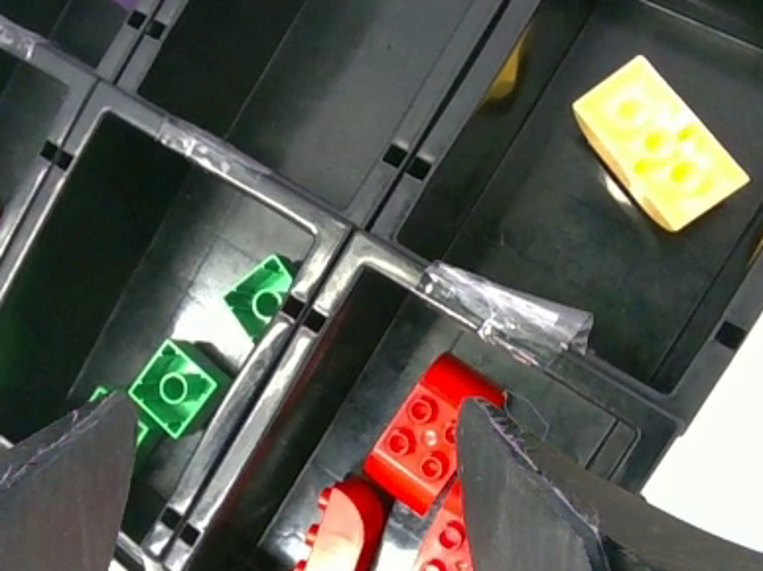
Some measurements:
In three-dimensional space, how far apart are the yellow brick at x=655, y=146 and the black divided tray at x=300, y=97? A rough figure will do.
Answer:
16 cm
What's the real length of the yellow brick at x=655, y=146, longest dimension? A rough figure will do.
Answer:
6 cm
